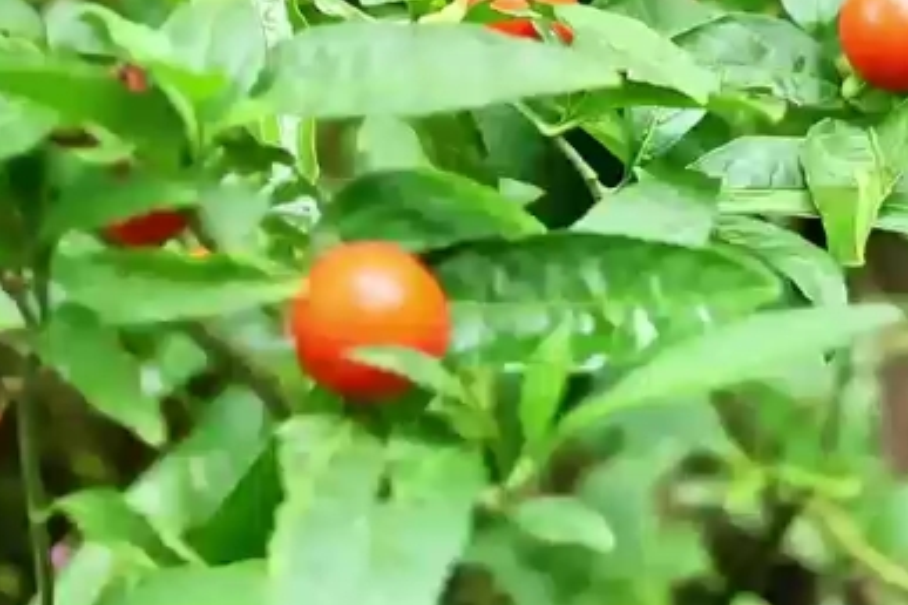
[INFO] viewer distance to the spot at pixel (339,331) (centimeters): 21.2
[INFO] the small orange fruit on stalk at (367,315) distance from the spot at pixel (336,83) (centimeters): 2.1
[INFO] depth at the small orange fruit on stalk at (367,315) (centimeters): 21.2
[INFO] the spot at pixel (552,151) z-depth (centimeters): 26.2
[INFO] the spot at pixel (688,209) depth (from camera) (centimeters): 23.3
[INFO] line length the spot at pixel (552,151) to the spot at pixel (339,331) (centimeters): 5.4
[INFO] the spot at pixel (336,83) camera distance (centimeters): 21.0
